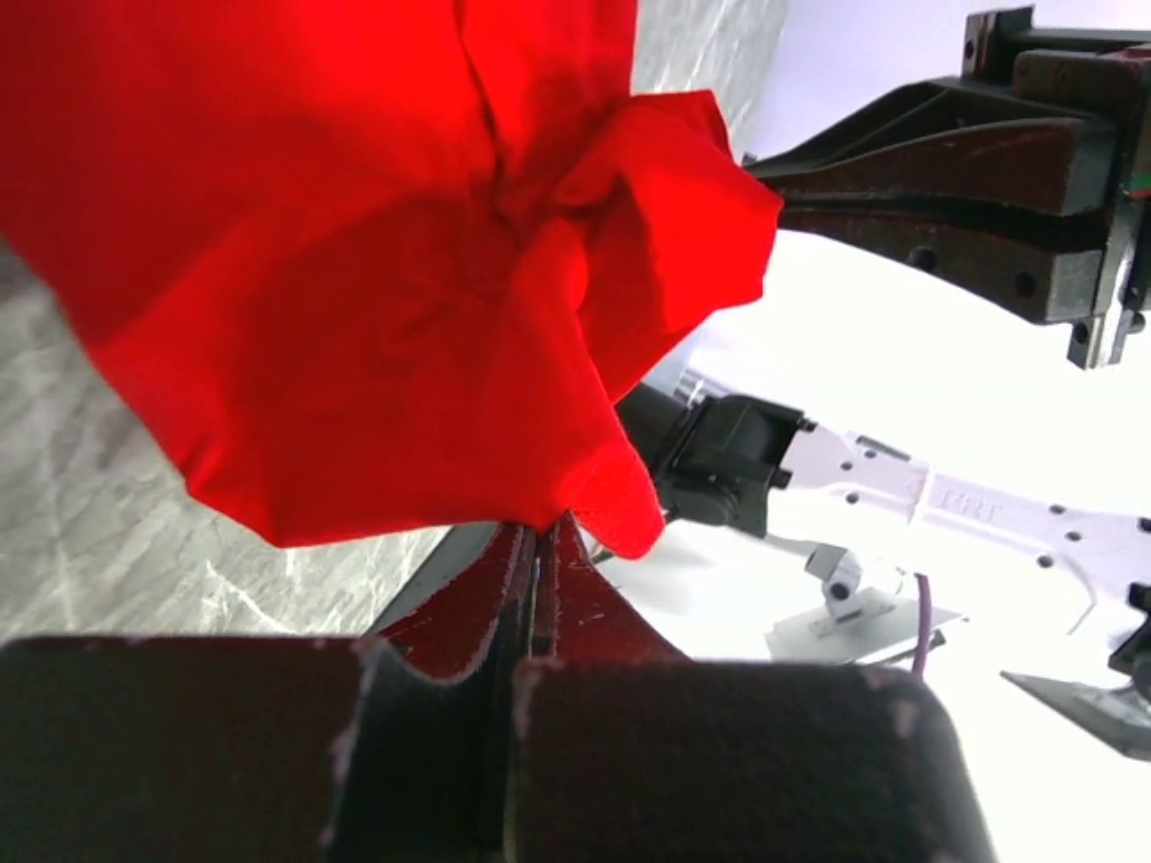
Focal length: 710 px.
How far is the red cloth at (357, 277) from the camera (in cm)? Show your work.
Actual size ≈ 17.8 cm
Edges: (45, 277), (759, 277)
Size in the image = 759 − 45 = 714 px
Distance = focal length × actual size ÷ size in the image = 710 × 17.8 ÷ 714 = 17.7 cm
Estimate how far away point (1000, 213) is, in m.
0.188
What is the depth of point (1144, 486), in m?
0.674
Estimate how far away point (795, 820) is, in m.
0.029
